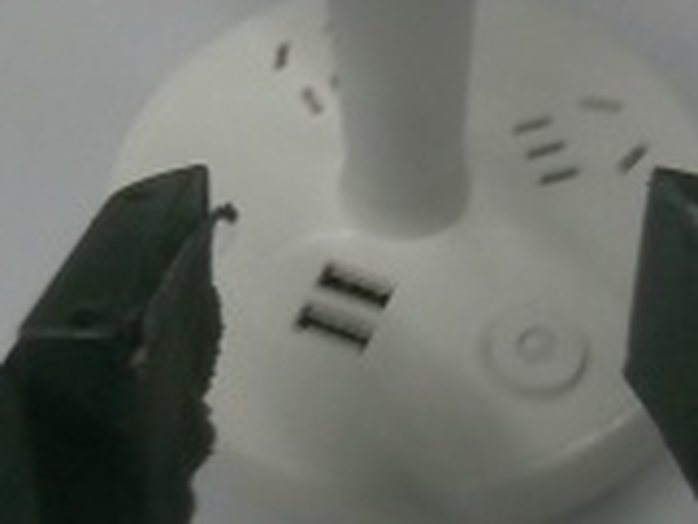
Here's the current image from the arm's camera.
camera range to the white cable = no white cable visible
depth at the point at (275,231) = 17 cm
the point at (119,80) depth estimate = 23 cm
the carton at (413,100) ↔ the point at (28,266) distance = not visible
